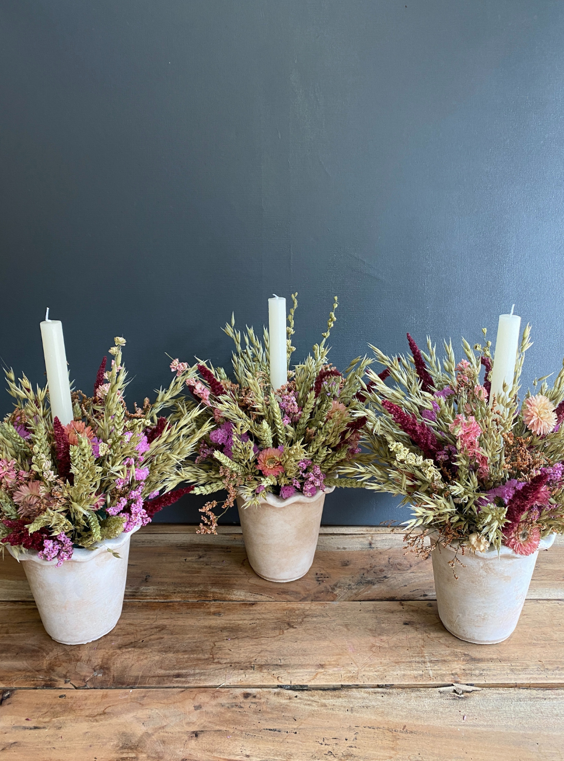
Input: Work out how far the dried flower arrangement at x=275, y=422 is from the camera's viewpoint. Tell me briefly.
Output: 74.8 centimetres.
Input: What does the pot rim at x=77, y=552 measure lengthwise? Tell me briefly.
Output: I'd guess 14.3 centimetres.
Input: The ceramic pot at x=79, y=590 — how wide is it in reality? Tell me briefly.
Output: I'd put it at 15.2 centimetres.
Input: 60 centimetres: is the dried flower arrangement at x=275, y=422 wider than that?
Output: no
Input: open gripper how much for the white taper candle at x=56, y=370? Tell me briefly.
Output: Around 2.2 centimetres across.
